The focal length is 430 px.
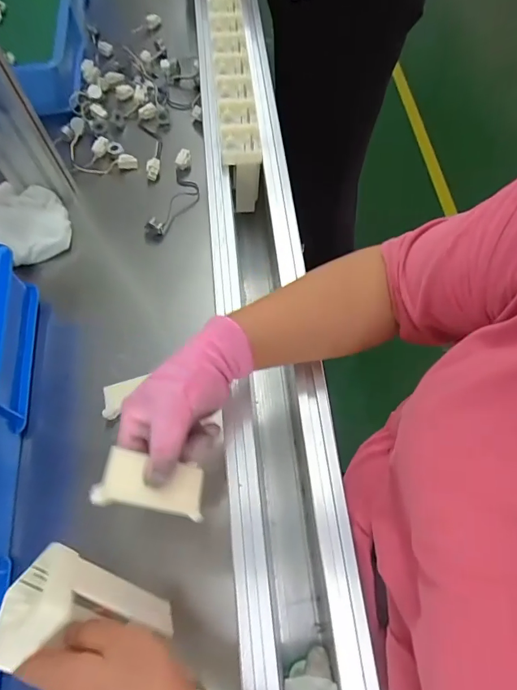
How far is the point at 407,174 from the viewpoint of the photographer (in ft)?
5.239

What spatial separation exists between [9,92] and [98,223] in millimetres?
204

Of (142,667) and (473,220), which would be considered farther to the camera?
(473,220)

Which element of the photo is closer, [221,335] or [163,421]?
[163,421]

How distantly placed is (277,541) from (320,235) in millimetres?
1257

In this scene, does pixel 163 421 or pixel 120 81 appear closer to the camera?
pixel 163 421

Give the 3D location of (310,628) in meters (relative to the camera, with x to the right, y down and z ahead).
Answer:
(0.053, 0.291, 0.422)

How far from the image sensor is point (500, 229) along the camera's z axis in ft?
0.833

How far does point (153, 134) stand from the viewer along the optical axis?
2.626 ft

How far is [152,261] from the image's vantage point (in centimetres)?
68.8

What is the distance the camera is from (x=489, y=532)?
207mm

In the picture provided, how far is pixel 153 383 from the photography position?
319 millimetres

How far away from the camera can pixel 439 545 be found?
0.229 metres

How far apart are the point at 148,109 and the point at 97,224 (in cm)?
24.7

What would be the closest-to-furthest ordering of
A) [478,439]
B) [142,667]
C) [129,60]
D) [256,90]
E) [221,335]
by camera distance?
[478,439]
[142,667]
[221,335]
[256,90]
[129,60]

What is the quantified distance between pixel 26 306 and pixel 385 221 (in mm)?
1419

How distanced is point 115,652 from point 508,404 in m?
0.268

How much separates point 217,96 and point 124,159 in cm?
22.2

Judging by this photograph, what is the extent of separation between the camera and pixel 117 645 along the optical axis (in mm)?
255

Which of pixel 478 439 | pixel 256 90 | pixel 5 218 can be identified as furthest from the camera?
pixel 5 218

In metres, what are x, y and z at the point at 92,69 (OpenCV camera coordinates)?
(-0.319, -0.526, 0.849)

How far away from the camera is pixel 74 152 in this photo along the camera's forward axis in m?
0.783

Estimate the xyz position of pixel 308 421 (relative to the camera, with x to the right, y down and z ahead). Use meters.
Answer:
(0.047, 0.073, 0.400)
